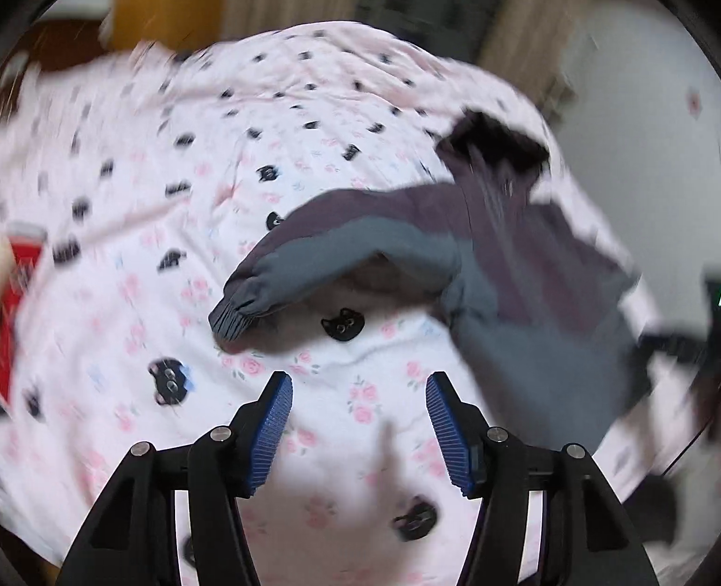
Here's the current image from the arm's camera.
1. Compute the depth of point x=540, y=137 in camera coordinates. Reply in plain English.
From where the picture was taken, point x=540, y=137 is about 67.4 cm away.
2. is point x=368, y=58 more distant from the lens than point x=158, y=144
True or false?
true
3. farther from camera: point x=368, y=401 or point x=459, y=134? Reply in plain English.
Of point x=368, y=401 and point x=459, y=134, the one farther from the camera is point x=459, y=134.
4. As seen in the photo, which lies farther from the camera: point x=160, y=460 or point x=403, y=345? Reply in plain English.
Comparing point x=160, y=460 with point x=403, y=345, the object at greater depth is point x=403, y=345.
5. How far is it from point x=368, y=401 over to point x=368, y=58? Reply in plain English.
Straight-line distance, point x=368, y=401 to point x=368, y=58: 80.0 cm.
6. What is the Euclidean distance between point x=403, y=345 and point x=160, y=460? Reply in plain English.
Point x=160, y=460 lies at a distance from point x=403, y=345 of about 18.2 cm.
